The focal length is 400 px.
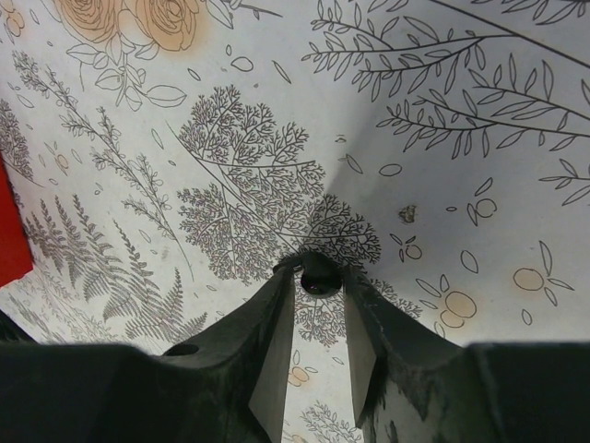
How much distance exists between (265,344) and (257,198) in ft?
0.270

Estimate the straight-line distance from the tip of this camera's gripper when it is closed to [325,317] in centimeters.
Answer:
2.8

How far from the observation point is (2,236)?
0.263 m

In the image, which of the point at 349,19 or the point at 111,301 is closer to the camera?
the point at 349,19

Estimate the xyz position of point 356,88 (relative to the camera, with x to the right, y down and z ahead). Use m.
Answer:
(0.018, -0.039, 0.117)

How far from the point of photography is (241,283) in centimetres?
18.7

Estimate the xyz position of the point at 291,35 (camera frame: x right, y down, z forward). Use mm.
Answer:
(-1, -55, 120)

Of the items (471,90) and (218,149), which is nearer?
(471,90)

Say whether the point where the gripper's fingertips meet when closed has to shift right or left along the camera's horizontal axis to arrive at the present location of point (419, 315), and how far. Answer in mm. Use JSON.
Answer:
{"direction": "right", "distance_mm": 37}

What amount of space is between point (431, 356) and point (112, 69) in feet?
0.529

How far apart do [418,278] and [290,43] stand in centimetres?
8.7

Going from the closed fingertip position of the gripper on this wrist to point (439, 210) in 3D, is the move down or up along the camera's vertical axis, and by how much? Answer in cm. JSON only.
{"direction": "up", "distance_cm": 2.3}

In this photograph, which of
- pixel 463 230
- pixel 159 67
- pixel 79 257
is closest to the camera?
pixel 463 230

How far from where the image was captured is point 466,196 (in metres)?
0.114

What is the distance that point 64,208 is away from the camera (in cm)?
23.6

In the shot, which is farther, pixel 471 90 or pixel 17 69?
pixel 17 69

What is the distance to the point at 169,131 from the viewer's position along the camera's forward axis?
16.4 cm

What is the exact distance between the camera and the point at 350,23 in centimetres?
10.9

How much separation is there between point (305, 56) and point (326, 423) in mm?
177

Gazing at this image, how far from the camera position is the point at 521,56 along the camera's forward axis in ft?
0.303

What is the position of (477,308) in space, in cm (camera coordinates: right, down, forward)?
(6.2, 2.9, 13.0)

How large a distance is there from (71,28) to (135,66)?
0.035 metres

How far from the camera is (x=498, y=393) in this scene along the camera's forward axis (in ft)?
0.098

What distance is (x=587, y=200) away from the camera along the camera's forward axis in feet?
0.323

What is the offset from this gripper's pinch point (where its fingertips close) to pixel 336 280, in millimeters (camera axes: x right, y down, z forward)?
(7, 2, 3)

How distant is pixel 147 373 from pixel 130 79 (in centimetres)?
15.2

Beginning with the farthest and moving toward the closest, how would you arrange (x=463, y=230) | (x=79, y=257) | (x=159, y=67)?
(x=79, y=257) > (x=159, y=67) > (x=463, y=230)
